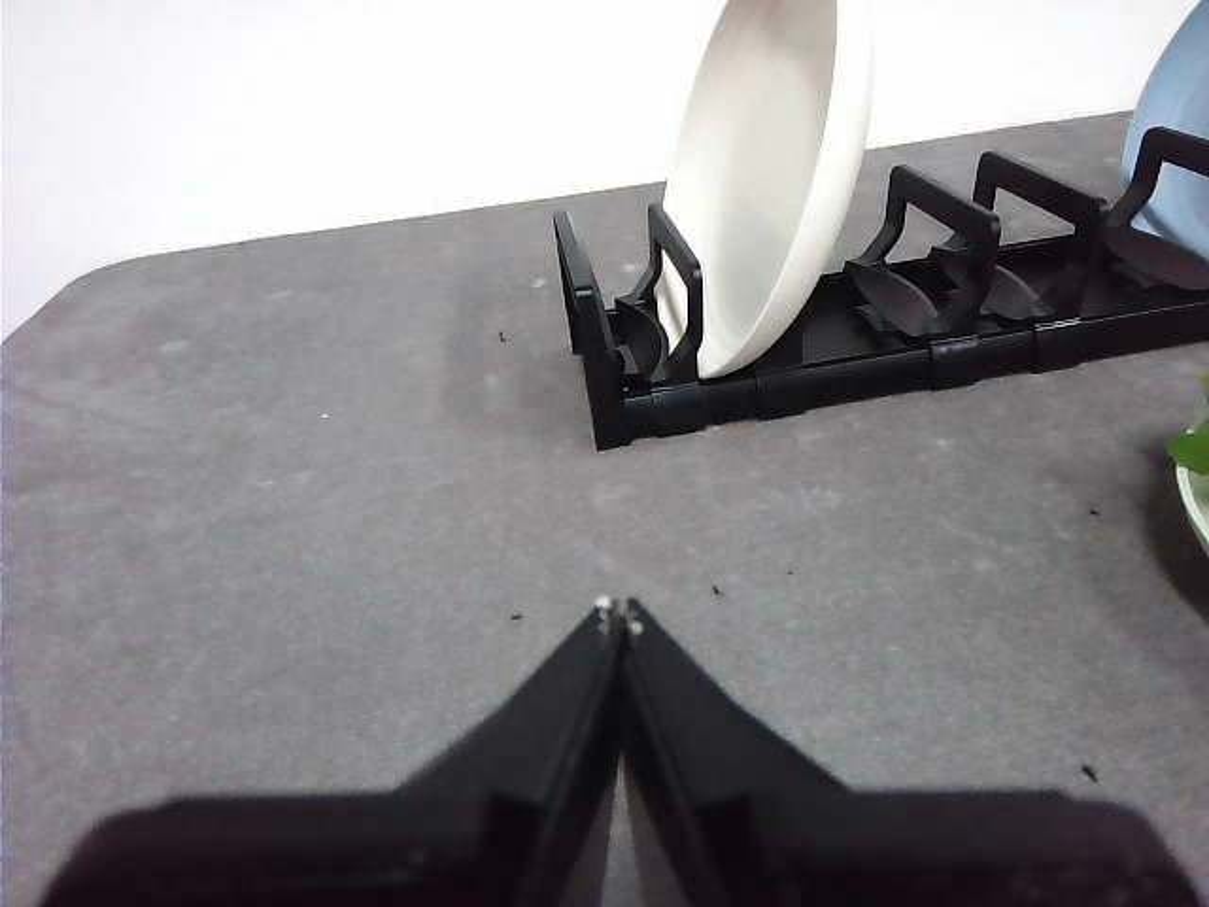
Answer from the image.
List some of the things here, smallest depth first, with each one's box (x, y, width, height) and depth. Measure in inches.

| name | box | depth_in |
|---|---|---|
| black dish rack | [553, 127, 656, 323] | 15.8 |
| white plate | [657, 0, 214, 378] | 16.5 |

